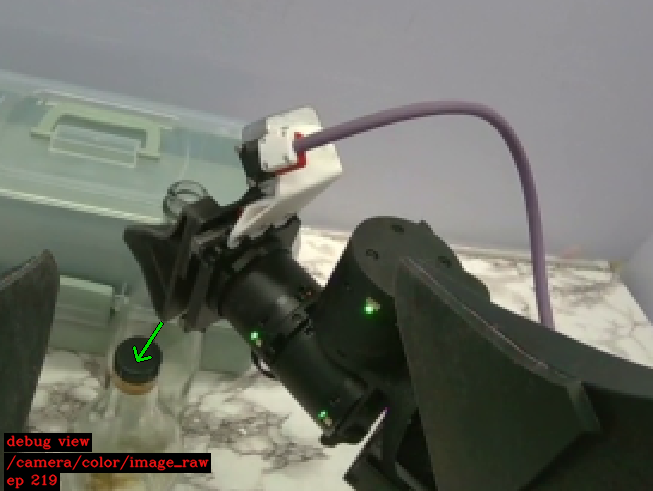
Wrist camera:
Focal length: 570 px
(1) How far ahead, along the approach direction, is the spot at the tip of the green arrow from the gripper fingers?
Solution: 6.2 centimetres
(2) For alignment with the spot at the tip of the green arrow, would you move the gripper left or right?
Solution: left
